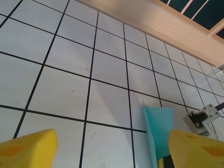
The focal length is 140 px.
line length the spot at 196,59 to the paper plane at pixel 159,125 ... 50.1 centimetres
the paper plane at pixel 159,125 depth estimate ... 30.8 centimetres
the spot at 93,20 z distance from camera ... 44.7 centimetres
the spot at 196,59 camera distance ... 66.1 centimetres
